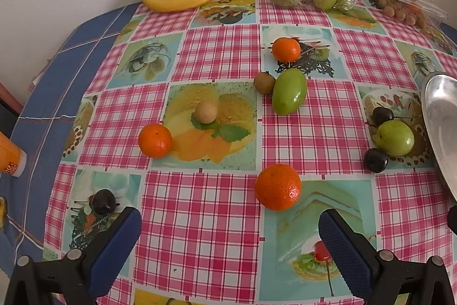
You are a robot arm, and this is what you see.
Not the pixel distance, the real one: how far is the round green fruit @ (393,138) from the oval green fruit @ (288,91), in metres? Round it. 0.12 m
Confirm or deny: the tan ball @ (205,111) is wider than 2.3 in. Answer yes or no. no
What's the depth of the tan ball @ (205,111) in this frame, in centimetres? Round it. 22 cm
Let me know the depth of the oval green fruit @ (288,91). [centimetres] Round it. 21 cm
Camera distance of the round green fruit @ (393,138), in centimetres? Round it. 17 cm
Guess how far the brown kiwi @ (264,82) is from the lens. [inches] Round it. 9 in
